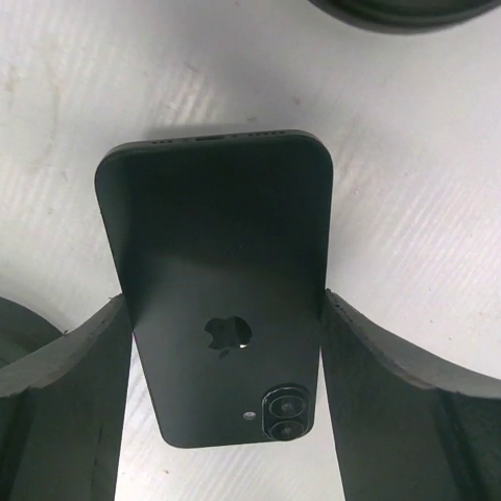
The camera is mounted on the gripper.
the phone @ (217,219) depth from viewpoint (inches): 5
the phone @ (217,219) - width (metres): 0.07
